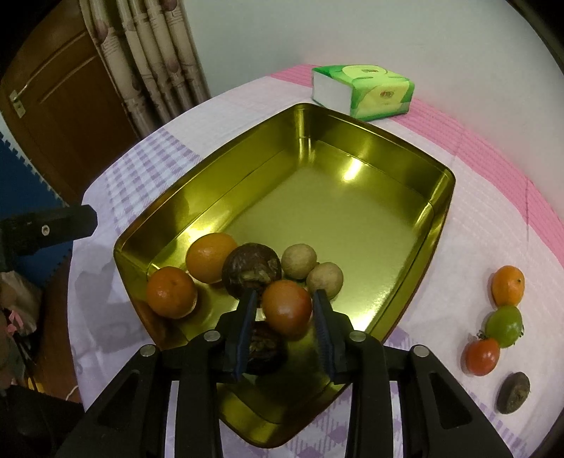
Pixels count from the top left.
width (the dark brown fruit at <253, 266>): 3.9 centimeters
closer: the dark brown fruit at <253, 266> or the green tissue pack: The dark brown fruit
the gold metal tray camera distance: 20.4 centimeters
